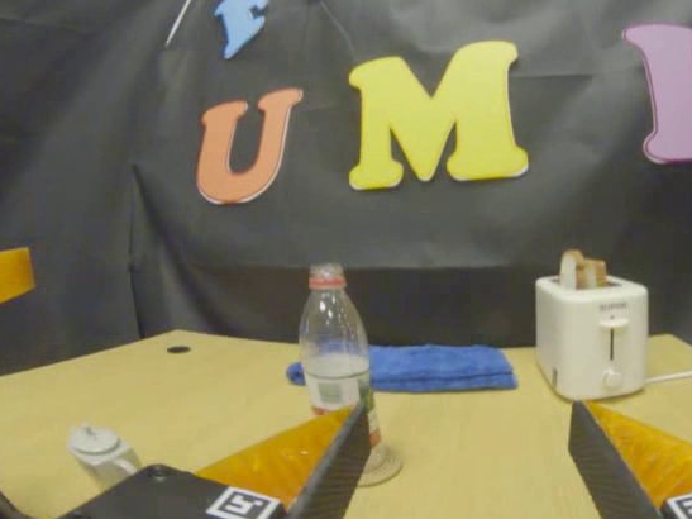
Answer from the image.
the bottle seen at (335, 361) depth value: 32.3 centimeters
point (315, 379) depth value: 32.9 centimeters
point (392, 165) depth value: 74.6 centimeters
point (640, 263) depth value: 53.8 centimeters
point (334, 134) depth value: 82.8 centimeters
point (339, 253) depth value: 80.3 centimeters
